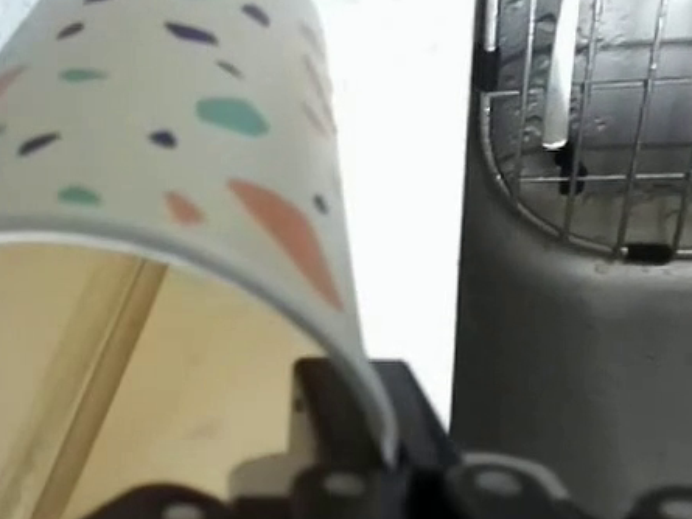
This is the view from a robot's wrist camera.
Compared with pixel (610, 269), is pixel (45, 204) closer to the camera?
Yes.
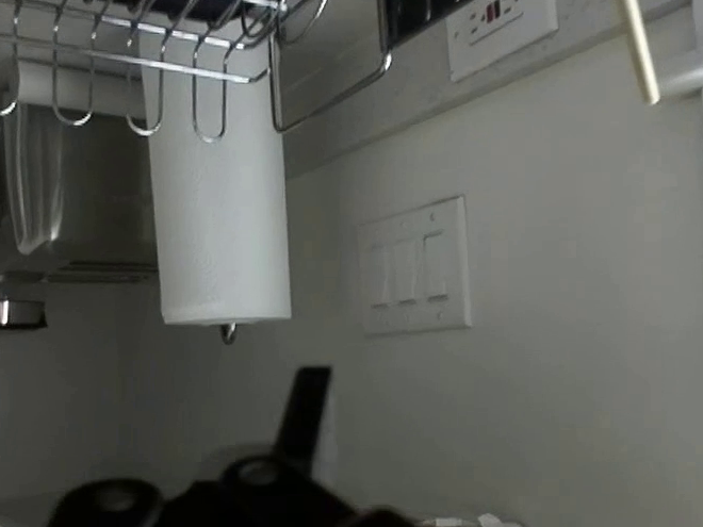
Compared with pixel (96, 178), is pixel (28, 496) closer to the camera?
No.
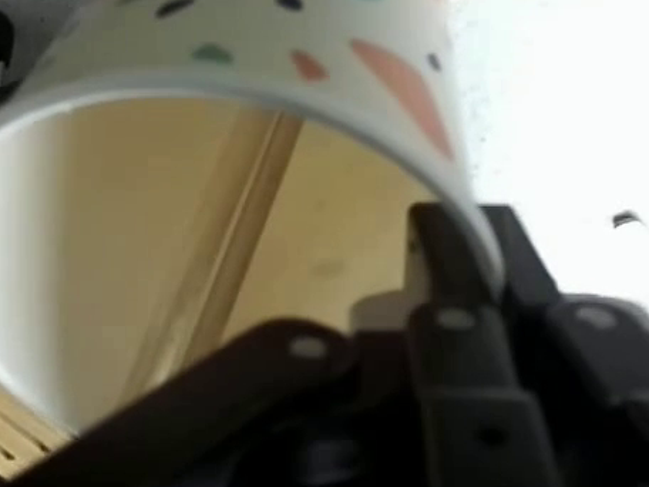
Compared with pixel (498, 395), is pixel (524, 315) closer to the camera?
No.
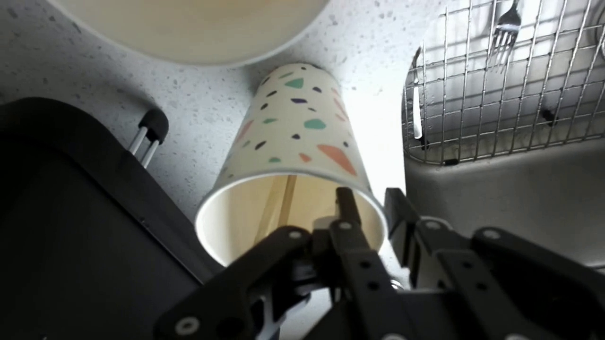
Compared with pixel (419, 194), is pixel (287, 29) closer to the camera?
Yes.
